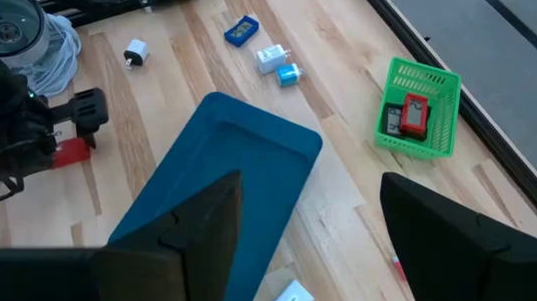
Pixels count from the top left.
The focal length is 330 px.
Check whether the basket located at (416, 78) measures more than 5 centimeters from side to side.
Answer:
yes
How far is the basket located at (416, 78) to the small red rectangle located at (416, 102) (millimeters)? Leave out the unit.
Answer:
50
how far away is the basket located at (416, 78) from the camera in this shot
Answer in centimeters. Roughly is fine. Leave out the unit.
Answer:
55
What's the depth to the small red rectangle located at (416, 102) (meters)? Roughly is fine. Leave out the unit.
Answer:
0.52
